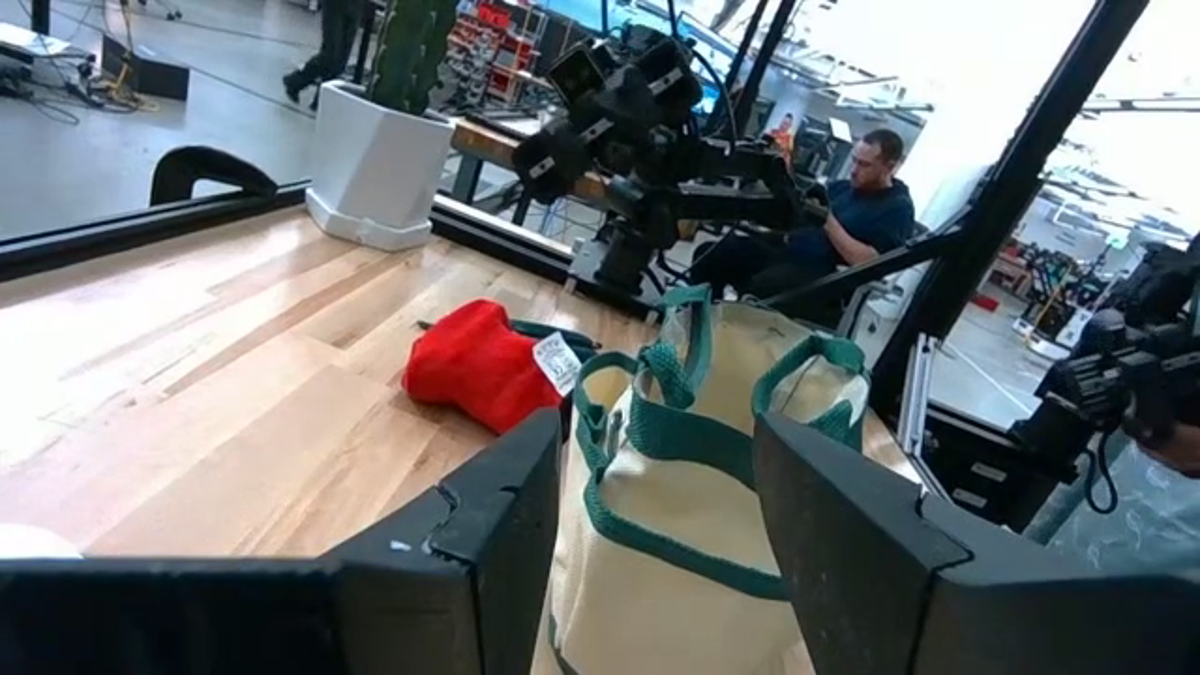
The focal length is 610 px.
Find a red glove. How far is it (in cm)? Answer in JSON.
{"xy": [473, 372], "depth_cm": 39.6}
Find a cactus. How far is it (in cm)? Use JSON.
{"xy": [398, 94], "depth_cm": 60.6}
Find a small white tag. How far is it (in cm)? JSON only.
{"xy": [555, 359], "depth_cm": 39.2}
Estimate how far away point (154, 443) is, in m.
0.303
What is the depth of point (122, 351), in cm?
35.3
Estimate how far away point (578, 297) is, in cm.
74.1
